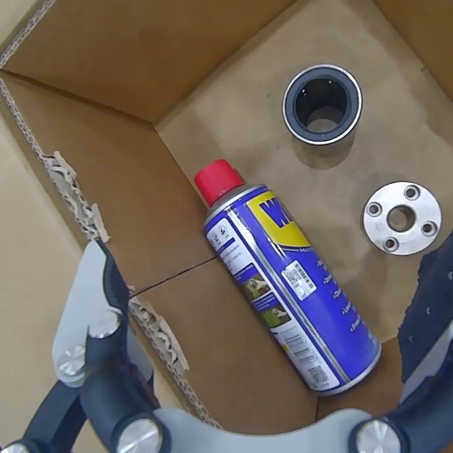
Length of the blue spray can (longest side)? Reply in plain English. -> around 0.199m
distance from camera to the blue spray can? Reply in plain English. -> 0.228m or so.
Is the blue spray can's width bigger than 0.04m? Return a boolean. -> True
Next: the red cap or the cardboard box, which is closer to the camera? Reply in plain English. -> the cardboard box
